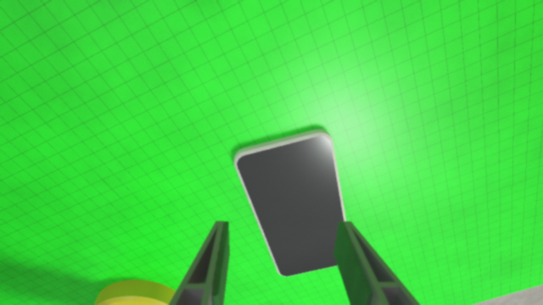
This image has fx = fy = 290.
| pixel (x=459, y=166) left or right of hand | Right. |
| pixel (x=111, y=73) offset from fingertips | Left: 9.9 centimeters, then up: 4.2 centimeters, then forward: 10.6 centimeters. |
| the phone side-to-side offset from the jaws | Right: 1.9 centimeters. |
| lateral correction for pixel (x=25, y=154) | Left: 17.4 centimeters. |
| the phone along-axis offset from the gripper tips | 11.7 centimeters. |
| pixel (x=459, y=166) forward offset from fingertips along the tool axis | 12.6 centimeters. |
